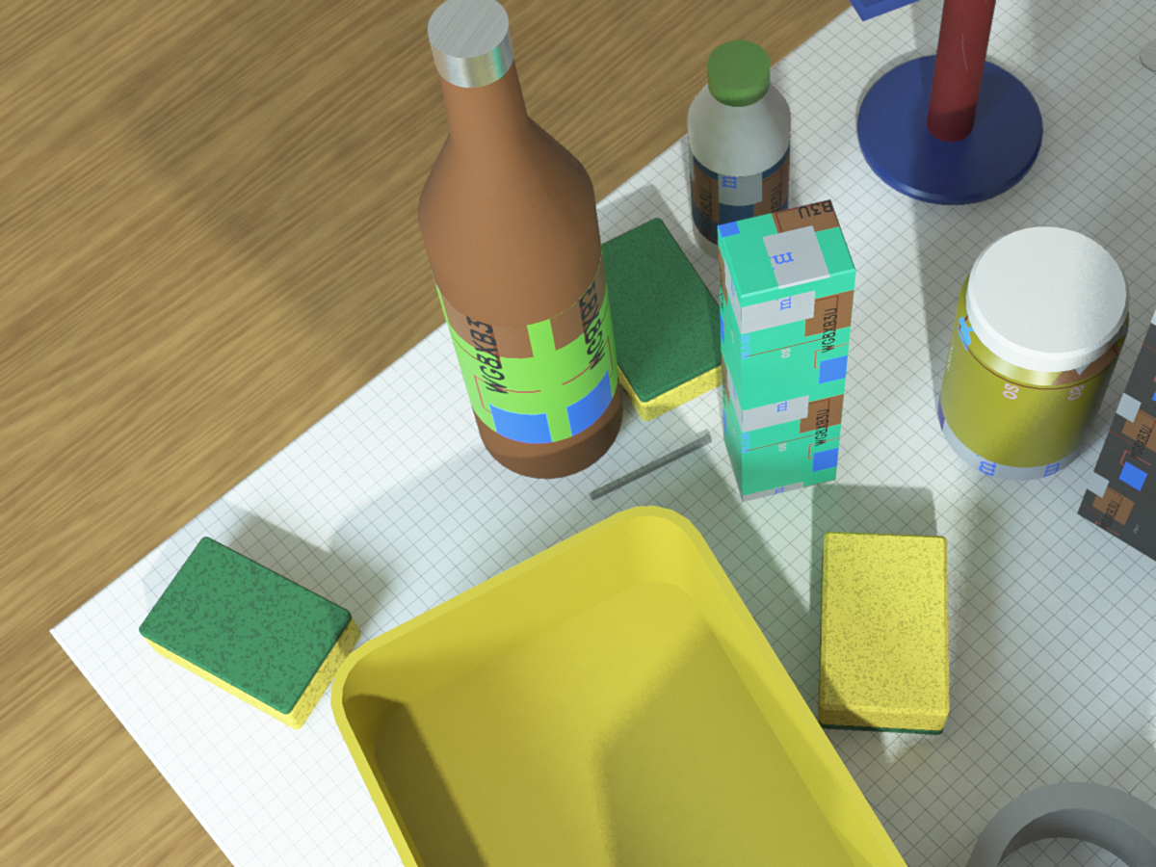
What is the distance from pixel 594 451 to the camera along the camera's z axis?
0.889 metres

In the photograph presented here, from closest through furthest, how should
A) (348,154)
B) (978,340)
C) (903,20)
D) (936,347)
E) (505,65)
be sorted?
(505,65)
(978,340)
(936,347)
(903,20)
(348,154)

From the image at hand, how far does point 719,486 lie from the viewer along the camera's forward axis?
88.8 cm

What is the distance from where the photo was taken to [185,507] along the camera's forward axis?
1.745 meters

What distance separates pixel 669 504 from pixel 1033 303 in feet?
0.684

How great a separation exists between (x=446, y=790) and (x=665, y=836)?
0.341 ft

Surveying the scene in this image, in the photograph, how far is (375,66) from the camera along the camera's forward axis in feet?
6.506

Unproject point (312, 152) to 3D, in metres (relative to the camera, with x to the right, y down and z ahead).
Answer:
(-0.290, -0.307, 1.935)

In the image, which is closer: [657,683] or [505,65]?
[505,65]

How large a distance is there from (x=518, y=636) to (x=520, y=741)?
0.050 m

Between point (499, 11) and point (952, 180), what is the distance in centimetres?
37.8

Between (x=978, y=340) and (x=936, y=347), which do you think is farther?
(x=936, y=347)

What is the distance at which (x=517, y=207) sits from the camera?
0.712m

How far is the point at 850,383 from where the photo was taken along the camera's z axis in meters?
0.908

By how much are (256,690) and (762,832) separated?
9.56 inches

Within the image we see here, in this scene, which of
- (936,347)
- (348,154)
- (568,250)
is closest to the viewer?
(568,250)

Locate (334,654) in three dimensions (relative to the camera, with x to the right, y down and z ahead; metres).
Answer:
(-0.116, 0.105, 0.844)

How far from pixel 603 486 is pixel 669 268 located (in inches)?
4.78

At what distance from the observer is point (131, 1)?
2060 millimetres

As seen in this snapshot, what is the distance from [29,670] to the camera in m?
1.678

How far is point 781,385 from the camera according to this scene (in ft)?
2.574

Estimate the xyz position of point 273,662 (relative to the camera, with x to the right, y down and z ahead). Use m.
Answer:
(-0.143, 0.108, 0.832)
